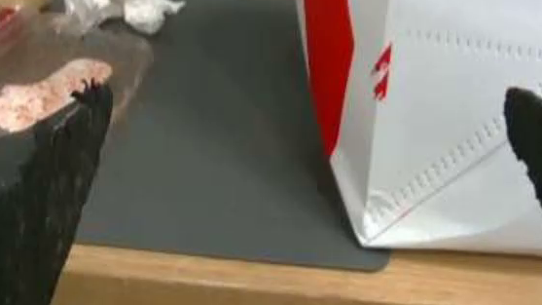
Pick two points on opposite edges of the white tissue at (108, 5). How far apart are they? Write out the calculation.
Physical size ≈ 12.3 cm
Edge pixels: (65, 4), (179, 9)
Size in the image = √((179 - 65)² + (9 - 4)²) = 114 px
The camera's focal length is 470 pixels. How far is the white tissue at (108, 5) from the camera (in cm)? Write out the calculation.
Depth = focal length · physical size / size in the image = 470 · 12.3 / 114 = 50.7 cm
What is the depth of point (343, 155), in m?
0.276
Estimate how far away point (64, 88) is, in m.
0.355
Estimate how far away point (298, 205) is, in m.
0.293
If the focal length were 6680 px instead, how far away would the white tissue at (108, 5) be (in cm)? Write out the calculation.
Depth = focal length · physical size / size in the image = 6680 · 12.3 / 114 = 720.7 cm
